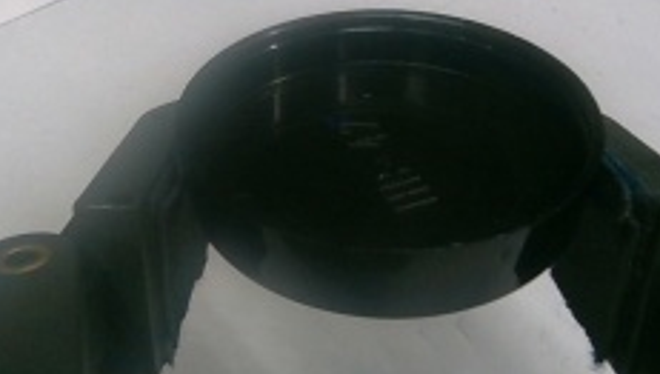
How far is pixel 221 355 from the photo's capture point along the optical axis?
0.487 feet

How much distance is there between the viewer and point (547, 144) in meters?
0.091

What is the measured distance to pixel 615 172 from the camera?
7.9 centimetres

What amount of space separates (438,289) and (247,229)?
0.076 feet

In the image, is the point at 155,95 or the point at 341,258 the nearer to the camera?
the point at 341,258

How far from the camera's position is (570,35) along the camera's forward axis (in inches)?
9.71

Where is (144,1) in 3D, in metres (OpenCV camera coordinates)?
(-0.063, -0.063, 0.205)

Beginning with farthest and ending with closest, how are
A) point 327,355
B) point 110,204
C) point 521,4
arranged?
point 521,4 > point 327,355 > point 110,204

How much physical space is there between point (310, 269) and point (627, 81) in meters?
0.209

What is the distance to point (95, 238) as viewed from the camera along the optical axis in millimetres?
70

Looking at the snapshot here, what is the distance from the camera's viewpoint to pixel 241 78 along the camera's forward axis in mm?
98

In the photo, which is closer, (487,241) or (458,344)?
(487,241)

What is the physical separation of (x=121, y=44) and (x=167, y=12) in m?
0.021

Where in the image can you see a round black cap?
(390, 161)

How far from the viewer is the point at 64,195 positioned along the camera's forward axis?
16.0 cm

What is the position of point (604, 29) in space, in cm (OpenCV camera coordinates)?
(11.4, -6.5, 25.4)

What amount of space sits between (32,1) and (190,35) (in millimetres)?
51

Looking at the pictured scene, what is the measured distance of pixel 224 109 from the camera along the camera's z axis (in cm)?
9.5
